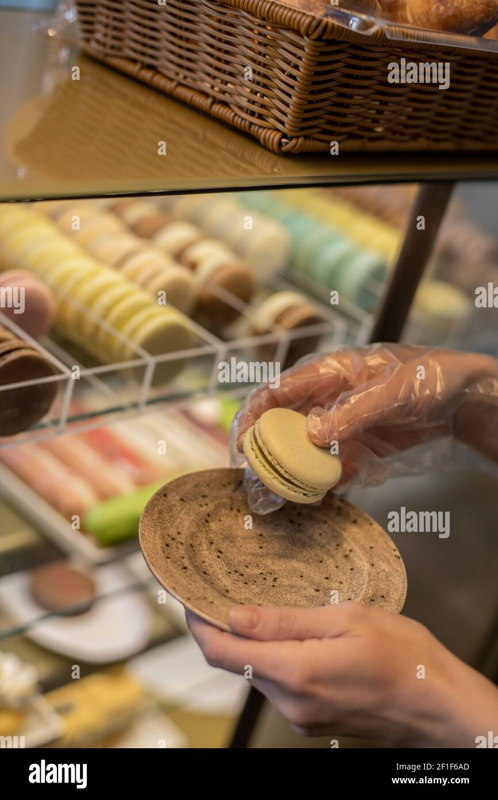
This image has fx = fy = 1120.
The distance between the lens and the speckled ceramic plate at (264,551) is 22.7 in.
Measured point to point, the chocolate macaron at (288,322) and the macaron at (289,457) are 11.6 in apart.
Out of the chocolate macaron at (288,322) and the macaron at (289,457), the one further from the camera is the chocolate macaron.
The camera's distance to pixel (242,591) comes out to 21.5 in.
From the look of it, pixel (328,445) is 22.5 in from the camera.
Measured from the camera, pixel (294,280) is 37.2 in away.
In this image, the depth of pixel (376,78) is roughly 22.9 in.
As the crow flies, pixel (328,445) to the speckled ceramic plate at (264,551) is 2.5 in.
